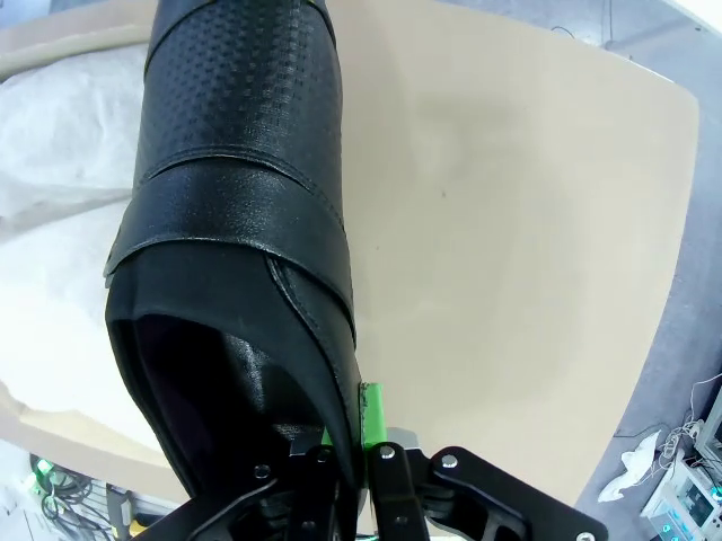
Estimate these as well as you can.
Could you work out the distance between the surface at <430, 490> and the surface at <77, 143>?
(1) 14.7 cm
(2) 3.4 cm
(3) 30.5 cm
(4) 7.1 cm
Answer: 3
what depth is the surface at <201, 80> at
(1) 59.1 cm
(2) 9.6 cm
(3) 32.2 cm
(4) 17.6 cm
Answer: 2
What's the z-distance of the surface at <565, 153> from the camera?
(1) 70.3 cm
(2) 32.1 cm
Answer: 2
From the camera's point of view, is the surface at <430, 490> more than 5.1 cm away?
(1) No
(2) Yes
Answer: 2
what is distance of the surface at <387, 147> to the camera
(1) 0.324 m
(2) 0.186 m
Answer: 1
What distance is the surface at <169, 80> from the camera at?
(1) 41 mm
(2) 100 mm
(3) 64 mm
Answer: 2
